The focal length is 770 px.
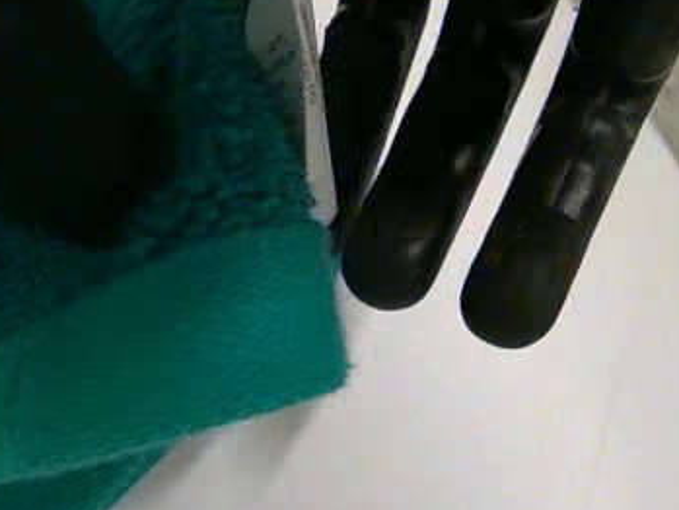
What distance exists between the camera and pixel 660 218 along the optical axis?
48.2cm

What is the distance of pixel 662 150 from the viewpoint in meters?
0.555

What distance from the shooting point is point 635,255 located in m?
0.421

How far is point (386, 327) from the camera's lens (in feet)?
0.764

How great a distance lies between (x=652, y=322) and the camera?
1.303 feet
